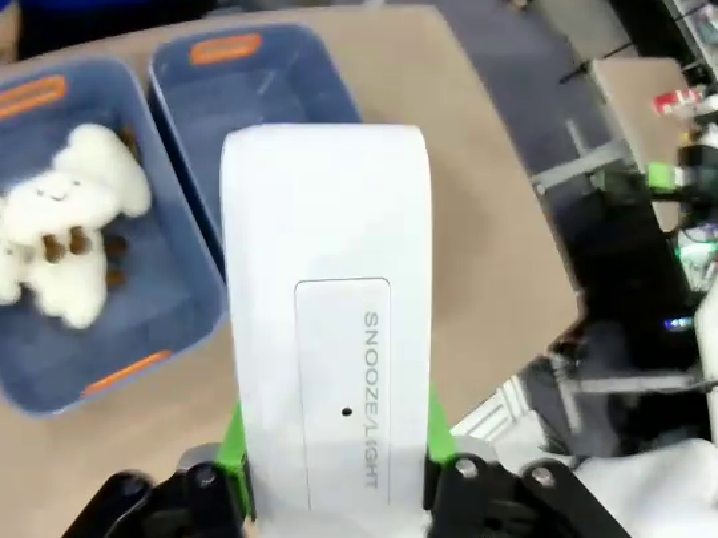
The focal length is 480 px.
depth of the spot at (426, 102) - 68.4 centimetres
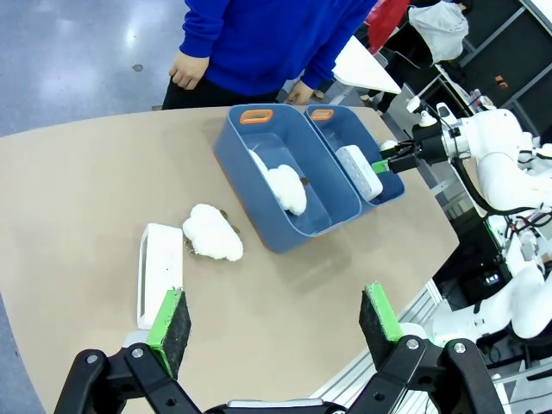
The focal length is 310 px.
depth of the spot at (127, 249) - 42.0 centimetres
